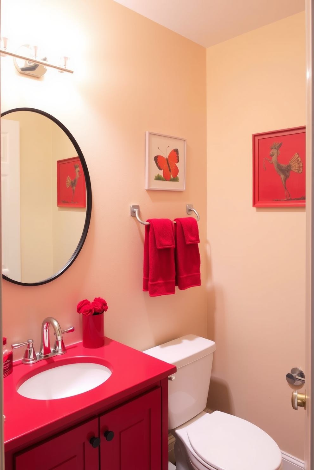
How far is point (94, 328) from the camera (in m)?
1.612
